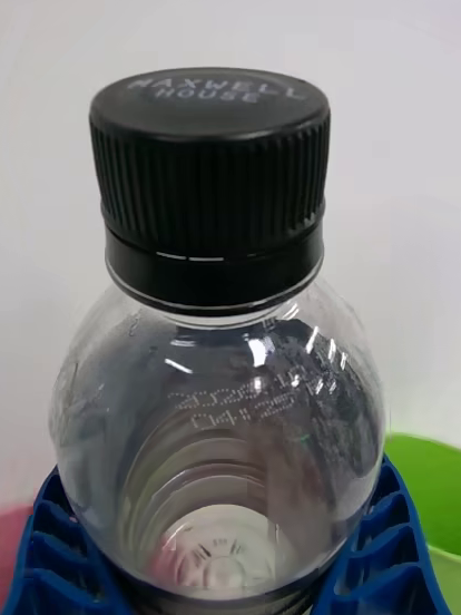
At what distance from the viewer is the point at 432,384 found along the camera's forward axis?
44.5cm

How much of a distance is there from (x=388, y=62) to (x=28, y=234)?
0.926ft

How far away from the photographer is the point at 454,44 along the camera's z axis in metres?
0.337

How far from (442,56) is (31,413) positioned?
1.325 ft

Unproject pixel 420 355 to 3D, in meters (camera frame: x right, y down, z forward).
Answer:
(0.184, 0.047, 0.424)

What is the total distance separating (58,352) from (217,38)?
227 millimetres

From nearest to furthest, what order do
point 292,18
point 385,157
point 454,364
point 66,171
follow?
point 66,171, point 292,18, point 385,157, point 454,364

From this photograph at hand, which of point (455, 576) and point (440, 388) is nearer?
point (455, 576)

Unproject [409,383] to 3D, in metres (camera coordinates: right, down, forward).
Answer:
(0.175, 0.075, 0.430)

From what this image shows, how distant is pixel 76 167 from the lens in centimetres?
26.0

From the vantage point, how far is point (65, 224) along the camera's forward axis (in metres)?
0.267

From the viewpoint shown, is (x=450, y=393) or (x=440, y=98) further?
(x=450, y=393)

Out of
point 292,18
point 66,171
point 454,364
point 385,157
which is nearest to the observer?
point 66,171

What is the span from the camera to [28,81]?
24.1cm

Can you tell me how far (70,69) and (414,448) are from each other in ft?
1.422

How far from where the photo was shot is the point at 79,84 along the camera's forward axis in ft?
0.825

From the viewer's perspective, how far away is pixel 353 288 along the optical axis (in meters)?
0.368

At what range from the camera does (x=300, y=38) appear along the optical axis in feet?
0.963

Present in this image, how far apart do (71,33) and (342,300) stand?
26.4cm

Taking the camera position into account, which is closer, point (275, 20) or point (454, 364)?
point (275, 20)

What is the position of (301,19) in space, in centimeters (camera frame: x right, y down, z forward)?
(4.8, -19.4, 29.0)

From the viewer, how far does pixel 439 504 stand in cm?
43.6

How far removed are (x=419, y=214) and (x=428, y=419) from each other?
219 millimetres
